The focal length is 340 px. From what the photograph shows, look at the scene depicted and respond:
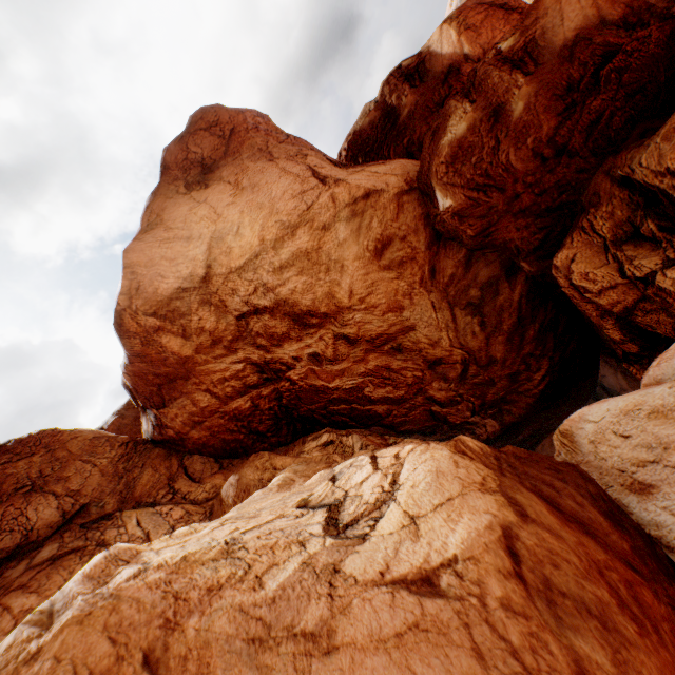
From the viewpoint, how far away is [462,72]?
24.9m

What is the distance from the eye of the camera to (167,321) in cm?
1523

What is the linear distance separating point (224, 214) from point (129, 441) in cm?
1560

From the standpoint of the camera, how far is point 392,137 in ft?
92.5

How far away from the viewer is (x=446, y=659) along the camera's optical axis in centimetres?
373

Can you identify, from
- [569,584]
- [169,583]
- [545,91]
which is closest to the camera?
[569,584]

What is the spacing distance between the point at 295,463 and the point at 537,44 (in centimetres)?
1715

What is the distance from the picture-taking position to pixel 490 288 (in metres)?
15.1

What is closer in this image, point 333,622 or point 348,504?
point 333,622

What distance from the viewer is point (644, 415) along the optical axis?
589 cm

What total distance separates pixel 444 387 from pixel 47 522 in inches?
784

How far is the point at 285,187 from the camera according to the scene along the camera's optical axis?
1580 centimetres

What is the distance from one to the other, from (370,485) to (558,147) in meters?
13.0

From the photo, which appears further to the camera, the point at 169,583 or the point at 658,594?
the point at 658,594

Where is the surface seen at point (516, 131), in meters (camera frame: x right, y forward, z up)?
(6.41, 12.11, 7.40)

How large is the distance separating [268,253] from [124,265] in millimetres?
6580

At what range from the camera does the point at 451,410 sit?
693 inches

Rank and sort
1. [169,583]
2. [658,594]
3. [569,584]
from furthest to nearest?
[658,594]
[169,583]
[569,584]

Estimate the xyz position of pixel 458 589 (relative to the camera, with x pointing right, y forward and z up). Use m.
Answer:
(1.58, 4.42, -3.29)

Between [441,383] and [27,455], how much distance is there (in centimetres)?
2342

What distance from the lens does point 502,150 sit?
12516 millimetres

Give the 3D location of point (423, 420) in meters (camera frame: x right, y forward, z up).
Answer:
(4.69, 18.42, -4.52)

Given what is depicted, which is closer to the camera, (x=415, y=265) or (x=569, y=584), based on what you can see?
(x=569, y=584)
